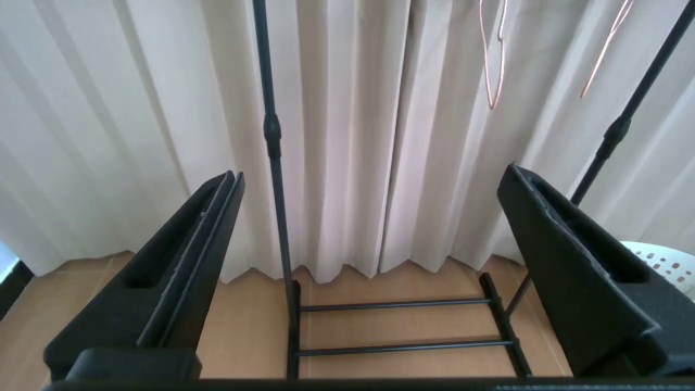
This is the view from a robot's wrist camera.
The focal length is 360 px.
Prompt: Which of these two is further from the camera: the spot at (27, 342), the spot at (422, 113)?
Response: The spot at (27, 342)

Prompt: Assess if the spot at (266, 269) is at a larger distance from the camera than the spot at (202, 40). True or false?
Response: True

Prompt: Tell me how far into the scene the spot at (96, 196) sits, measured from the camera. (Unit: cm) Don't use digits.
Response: One hundred eighteen centimetres

